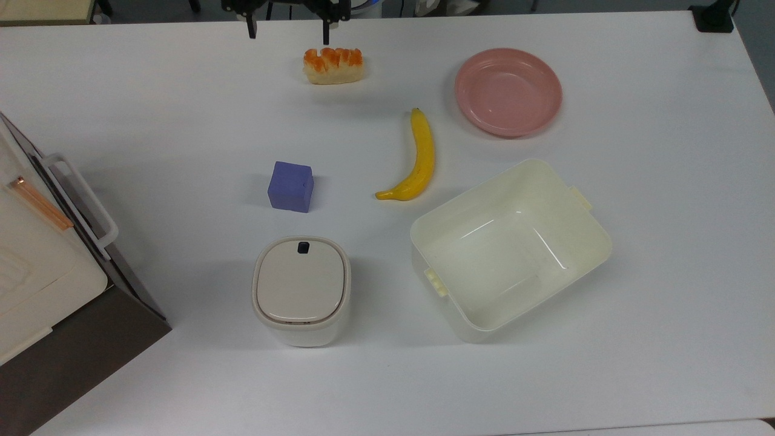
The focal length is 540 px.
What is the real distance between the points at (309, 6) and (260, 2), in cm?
5.7
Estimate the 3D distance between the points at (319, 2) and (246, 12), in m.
0.089
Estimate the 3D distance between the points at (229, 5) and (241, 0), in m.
0.018
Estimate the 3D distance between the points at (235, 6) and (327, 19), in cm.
11.0
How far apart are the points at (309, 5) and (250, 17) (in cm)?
7.9
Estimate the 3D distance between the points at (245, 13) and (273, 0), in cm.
4.1
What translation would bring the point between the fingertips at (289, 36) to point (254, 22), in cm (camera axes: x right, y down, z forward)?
-4.1, -1.2, -1.3
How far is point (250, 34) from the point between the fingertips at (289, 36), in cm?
4.8
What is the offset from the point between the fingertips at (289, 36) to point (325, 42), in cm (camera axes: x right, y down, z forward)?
4.7, 1.0, -0.6
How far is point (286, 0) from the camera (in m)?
0.628
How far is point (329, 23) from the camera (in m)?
0.664
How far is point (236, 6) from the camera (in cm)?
64.1
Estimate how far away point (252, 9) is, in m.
0.638
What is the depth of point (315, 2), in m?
0.624
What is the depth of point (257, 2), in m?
0.622
